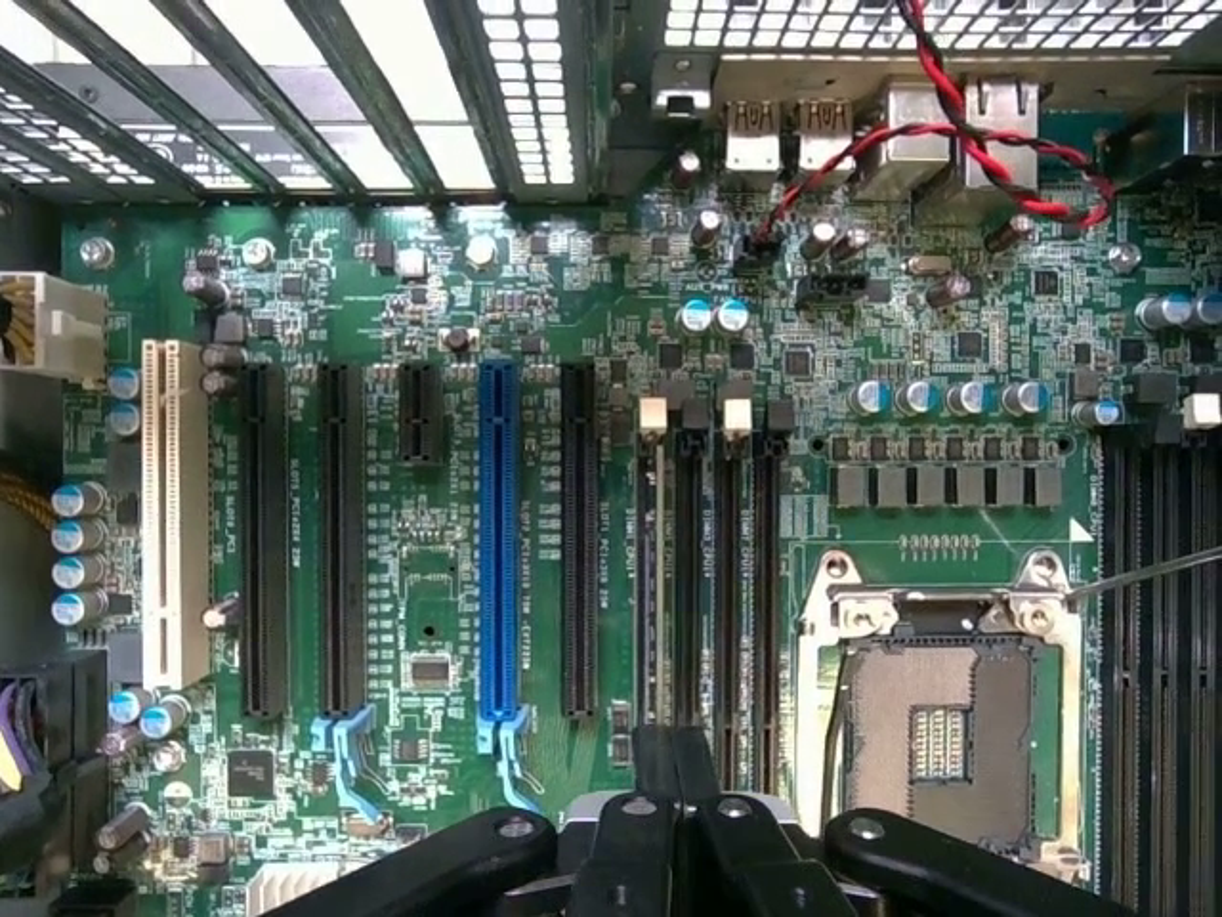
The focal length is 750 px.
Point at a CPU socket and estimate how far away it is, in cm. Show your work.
Position in the image: (948, 717)
Opposite edges: (797, 710), (1080, 714)
Apparent span = √((1080 − 797)² + (714 − 710)²) = 283 px
Physical span ≈ 7.7 cm
Distance = focal length × physical span ÷ apparent span = 750 × 7.7 ÷ 283 = 20.4 cm
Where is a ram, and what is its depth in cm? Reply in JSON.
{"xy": [648, 572], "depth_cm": 19.7}
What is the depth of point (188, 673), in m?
0.185
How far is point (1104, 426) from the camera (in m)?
0.196
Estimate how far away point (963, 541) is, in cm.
19.9
